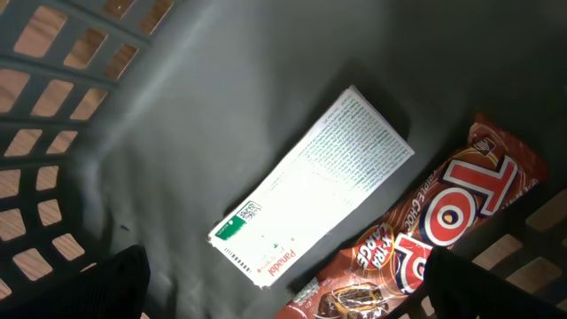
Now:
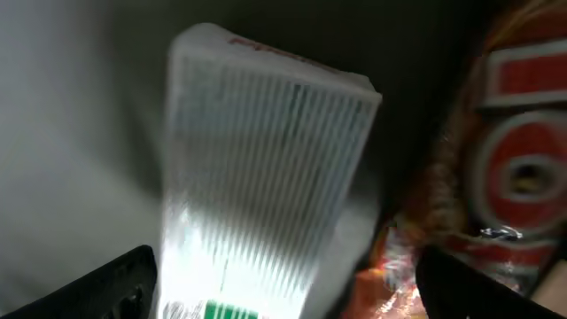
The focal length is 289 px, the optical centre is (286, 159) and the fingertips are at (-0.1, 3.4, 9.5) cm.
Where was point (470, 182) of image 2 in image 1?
[425, 211]
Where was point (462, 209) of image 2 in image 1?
[417, 222]
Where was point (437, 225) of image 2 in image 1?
[404, 227]
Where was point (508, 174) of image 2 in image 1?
[442, 212]
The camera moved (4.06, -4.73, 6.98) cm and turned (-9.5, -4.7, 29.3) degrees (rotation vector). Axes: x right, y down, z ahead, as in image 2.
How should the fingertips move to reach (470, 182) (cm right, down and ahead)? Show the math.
Match in image 1: (425, 211)
Lens distortion: small
With the camera's turn undone = (425, 211) rotated by (9.5, 4.7, -29.3) degrees = (451, 82)
Shift in y = 82 - 182 = -100 px
Pixels from centre = 82 - 159 = -77 px
Depth = (focal length * move down - pixels from centre * move ahead) / shift = (289 * (-4.73) - (-77) * 6.98) / (-100) = (-1366.97 - (-537.46)) / (-100) = -829.51 / (-100) = 8.3 cm
Right of the camera = (x - centre x) * depth / focal length = (470 - 286) * 8.3 / 289 = 5.3 cm
Down from the camera = (y - centre y) * depth / focal length = (182 - 159) * 8.3 / 289 = 0.7 cm
Offset = (right, down, depth) - fingertips = (5.3, 0.7, 8.3) - (-0.1, 3.4, 9.5) = (5.4, -2.7, -1.2) cm
Between the fingers? no
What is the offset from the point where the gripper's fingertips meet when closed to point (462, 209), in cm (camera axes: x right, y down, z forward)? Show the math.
Match in image 1: (417, 222)
Lens distortion: small
With the camera's turn undone = (417, 222) rotated by (9.5, 4.7, -29.3) degrees = (448, 96)
Shift in y = 96 - 209 = -113 px
Pixels from centre = 96 - 159 = -63 px
Depth = (focal length * move down - pixels from centre * move ahead) / shift = (289 * (-4.73) - (-63) * 6.98) / (-113) = (-1366.97 - (-439.74)) / (-113) = -927.23 / (-113) = 8.2 cm
Right of the camera = (x - centre x) * depth / focal length = (462 - 286) * 8.2 / 289 = 5.0 cm
Down from the camera = (y - centre y) * depth / focal length = (209 - 159) * 8.2 / 289 = 1.4 cm
Offset = (right, down, depth) - fingertips = (5.0, 1.4, 8.2) - (-0.1, 3.4, 9.5) = (5.1, -2.0, -1.3) cm
Between the fingers? no
